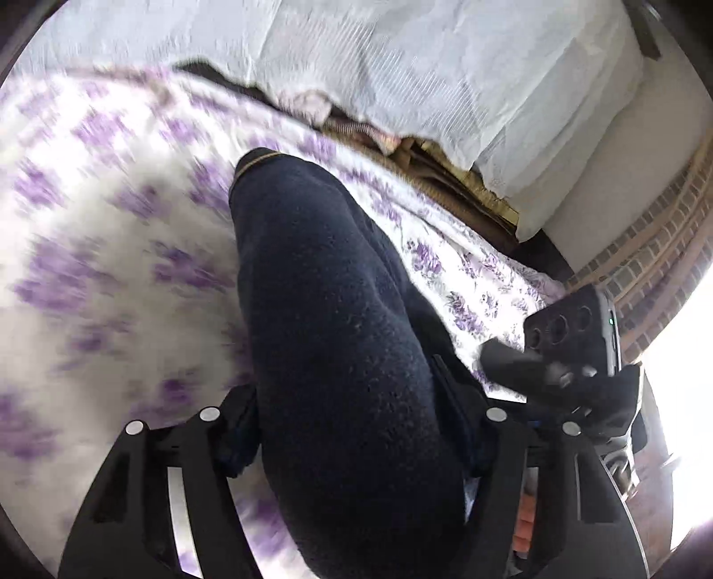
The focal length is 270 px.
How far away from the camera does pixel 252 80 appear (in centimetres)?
32.9

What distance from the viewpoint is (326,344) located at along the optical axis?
0.08 meters

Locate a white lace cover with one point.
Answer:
(401, 67)

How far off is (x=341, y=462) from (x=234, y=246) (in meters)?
0.17

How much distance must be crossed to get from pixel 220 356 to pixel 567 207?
0.98 metres

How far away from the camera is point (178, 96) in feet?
0.69

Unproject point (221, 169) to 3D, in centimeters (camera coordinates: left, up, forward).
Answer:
(12.2, 11.4, 21.5)

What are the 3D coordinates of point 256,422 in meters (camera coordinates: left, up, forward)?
(0.032, -0.044, 0.081)

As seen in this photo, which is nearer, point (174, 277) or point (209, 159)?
point (174, 277)

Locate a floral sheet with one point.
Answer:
[111, 275]

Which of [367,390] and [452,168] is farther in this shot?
[452,168]

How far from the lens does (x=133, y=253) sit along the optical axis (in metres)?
0.14

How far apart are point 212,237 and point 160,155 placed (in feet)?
0.36

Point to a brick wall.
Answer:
[659, 249]

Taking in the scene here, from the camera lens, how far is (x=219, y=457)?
0.06 m

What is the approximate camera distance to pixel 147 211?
0.16m

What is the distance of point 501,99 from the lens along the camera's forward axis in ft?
1.21

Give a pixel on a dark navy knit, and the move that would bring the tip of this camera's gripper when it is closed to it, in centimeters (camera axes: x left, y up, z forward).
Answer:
[338, 347], offset (0.4, 1.8, -5.0)

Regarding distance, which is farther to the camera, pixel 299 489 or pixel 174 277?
pixel 174 277

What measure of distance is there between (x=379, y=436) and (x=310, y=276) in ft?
0.19

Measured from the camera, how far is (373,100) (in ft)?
1.25
